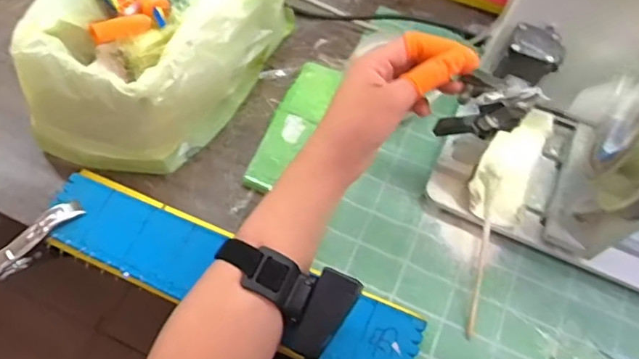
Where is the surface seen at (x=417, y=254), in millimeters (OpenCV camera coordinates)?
(88, 74, 536)

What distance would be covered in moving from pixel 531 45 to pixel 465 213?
163 mm

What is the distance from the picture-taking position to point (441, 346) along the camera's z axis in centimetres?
49.1

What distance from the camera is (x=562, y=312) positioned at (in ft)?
1.749

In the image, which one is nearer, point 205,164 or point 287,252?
point 287,252

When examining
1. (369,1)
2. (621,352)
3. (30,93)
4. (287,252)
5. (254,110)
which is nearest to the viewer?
(287,252)

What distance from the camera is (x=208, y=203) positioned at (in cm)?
52.6

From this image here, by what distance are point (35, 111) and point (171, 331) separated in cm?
25.8

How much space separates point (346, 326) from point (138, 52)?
1.064 ft

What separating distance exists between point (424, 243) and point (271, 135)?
185 millimetres

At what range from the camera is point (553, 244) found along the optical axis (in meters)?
0.532

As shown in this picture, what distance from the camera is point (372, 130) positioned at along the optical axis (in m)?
0.450

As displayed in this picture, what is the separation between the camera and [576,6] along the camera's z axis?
0.557 metres

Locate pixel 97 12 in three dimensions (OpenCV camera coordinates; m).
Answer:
(-0.219, -0.164, 0.520)

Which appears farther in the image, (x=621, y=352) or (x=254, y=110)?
(x=254, y=110)

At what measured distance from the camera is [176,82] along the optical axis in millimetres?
476

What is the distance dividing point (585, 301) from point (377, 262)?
19.2 centimetres

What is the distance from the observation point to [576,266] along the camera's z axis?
556mm

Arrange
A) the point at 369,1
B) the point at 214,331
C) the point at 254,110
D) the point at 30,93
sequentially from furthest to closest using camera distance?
the point at 369,1, the point at 254,110, the point at 30,93, the point at 214,331

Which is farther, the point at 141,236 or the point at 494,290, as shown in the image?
the point at 494,290

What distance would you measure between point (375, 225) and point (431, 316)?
0.100 metres

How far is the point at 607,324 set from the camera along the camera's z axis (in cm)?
53.4

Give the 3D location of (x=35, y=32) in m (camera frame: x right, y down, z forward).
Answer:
(-0.255, -0.133, 0.464)
